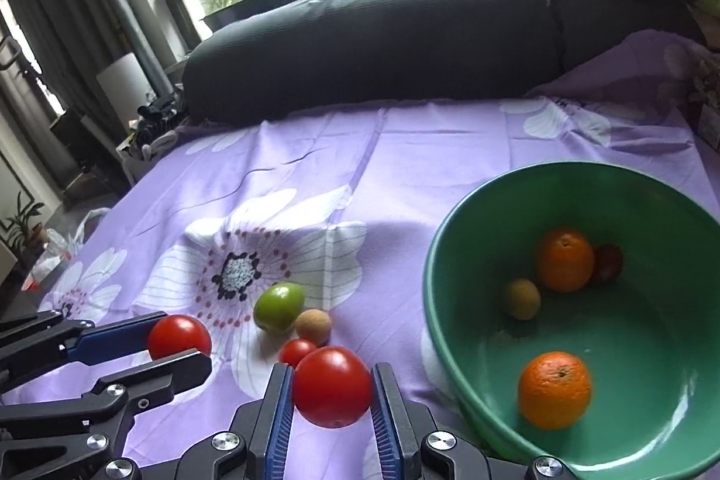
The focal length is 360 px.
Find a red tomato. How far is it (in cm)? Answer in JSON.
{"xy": [332, 387], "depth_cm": 10.8}
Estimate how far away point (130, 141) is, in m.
0.789
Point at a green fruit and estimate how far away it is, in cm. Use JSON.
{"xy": [276, 308], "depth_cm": 25.6}
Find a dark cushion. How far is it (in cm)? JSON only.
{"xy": [400, 39], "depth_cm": 46.4}
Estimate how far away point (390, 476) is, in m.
0.074
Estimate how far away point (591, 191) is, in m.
0.192
